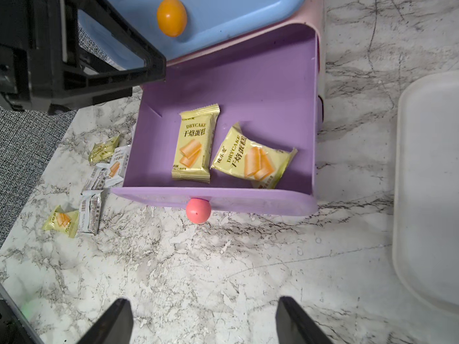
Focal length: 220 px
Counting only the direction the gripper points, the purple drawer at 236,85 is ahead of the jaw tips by 22 cm.
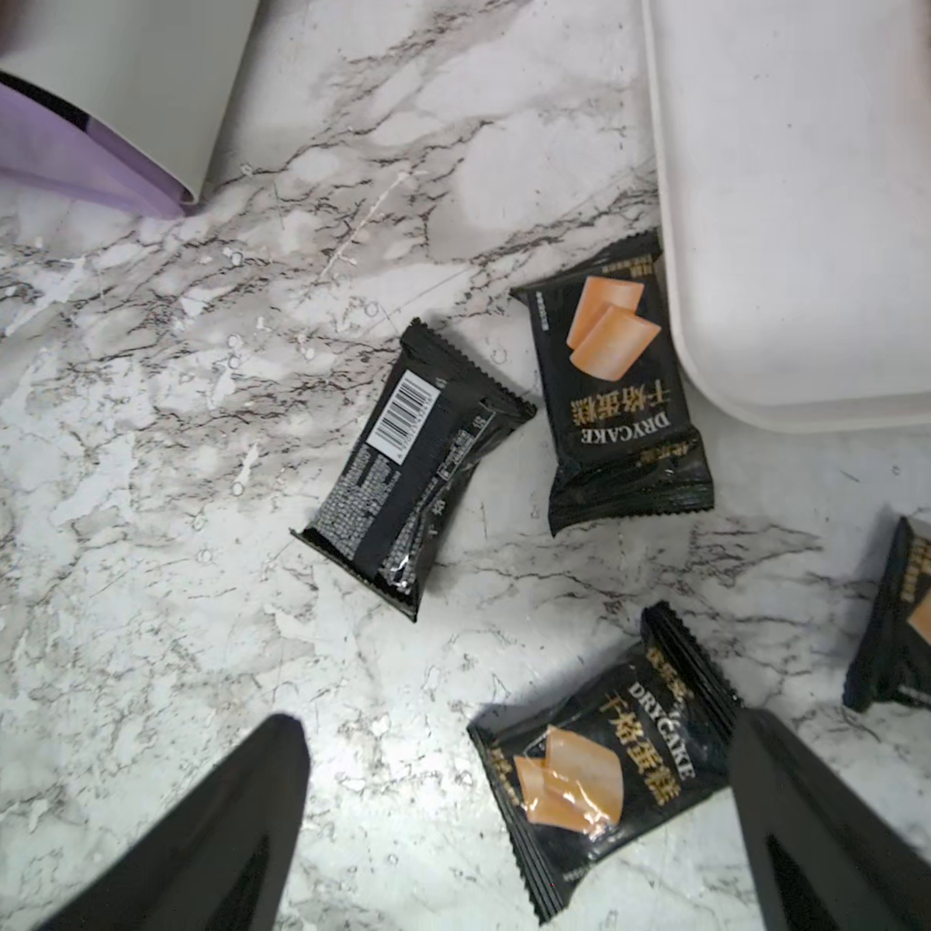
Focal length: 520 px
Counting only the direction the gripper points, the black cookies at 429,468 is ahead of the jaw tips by 9 cm.
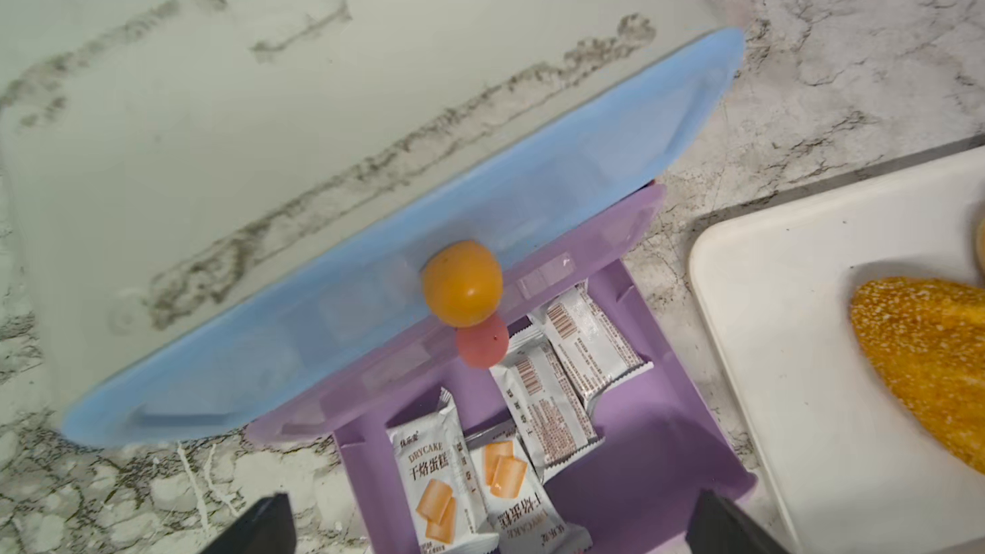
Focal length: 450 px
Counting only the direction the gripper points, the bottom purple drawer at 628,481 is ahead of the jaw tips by 13 cm.
